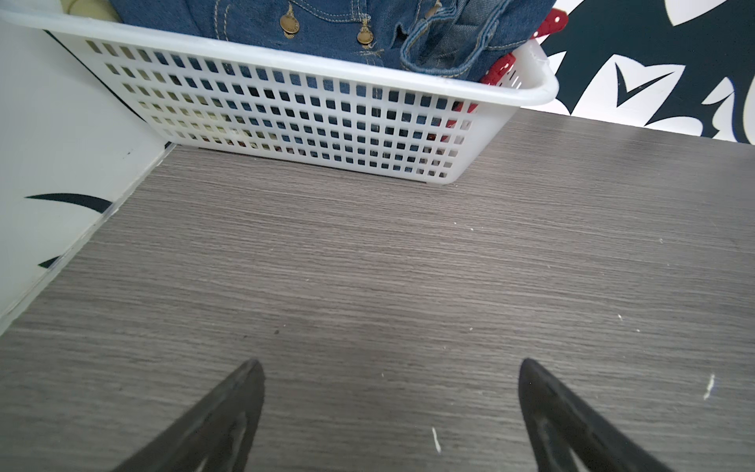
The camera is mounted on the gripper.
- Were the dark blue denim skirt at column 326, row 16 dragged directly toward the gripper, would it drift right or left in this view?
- right
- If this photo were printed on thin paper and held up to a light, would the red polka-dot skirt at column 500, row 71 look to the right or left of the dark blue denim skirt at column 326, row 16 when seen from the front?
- right
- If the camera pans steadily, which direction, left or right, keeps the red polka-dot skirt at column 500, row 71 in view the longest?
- right
